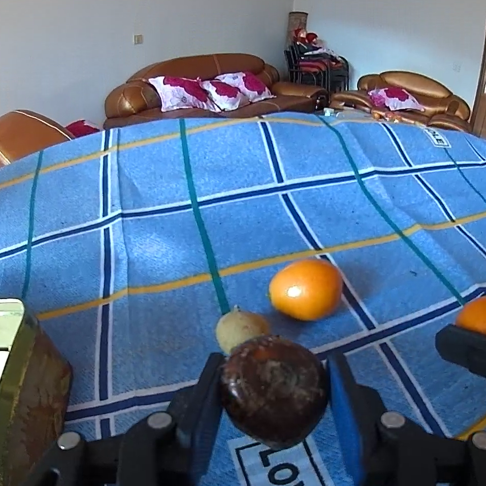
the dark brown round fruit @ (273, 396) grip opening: 4 cm
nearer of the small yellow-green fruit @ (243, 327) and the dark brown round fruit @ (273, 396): the dark brown round fruit
